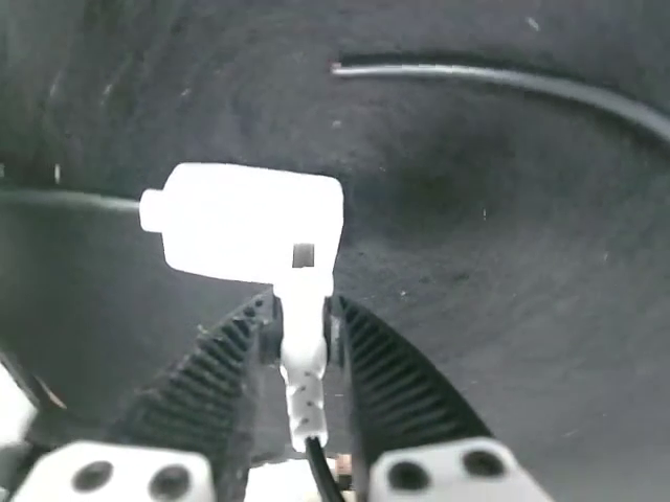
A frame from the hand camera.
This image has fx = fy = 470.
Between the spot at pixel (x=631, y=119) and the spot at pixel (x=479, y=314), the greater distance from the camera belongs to the spot at pixel (x=479, y=314).
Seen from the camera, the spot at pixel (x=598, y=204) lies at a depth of 14 cm.
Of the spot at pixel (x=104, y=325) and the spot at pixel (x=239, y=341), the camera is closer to the spot at pixel (x=239, y=341).
